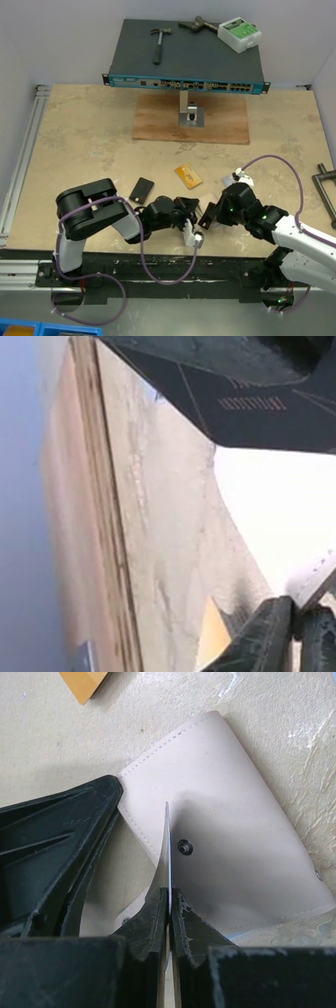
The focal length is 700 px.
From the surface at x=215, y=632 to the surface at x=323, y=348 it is 142 mm.
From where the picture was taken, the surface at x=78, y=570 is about 466 mm away.
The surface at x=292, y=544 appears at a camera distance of 145 mm.
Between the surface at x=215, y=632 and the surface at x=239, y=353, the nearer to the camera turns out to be the surface at x=239, y=353.
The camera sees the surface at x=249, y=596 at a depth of 220 mm.
